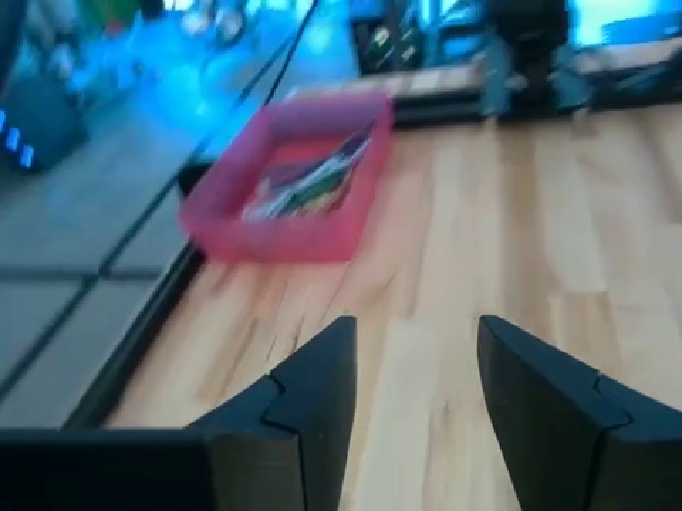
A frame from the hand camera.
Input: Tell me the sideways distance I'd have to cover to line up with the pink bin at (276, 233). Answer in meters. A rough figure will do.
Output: 0.11 m left
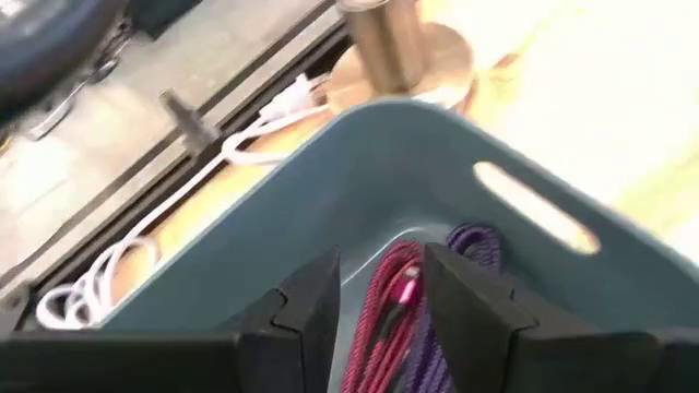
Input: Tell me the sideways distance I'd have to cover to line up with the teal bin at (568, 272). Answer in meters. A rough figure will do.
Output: 0.07 m right
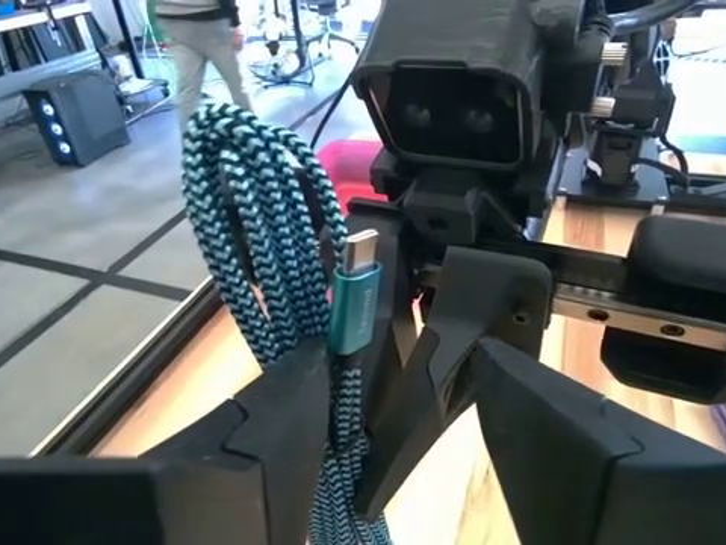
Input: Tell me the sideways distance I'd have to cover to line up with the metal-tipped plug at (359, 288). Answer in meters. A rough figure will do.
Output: 0.01 m left
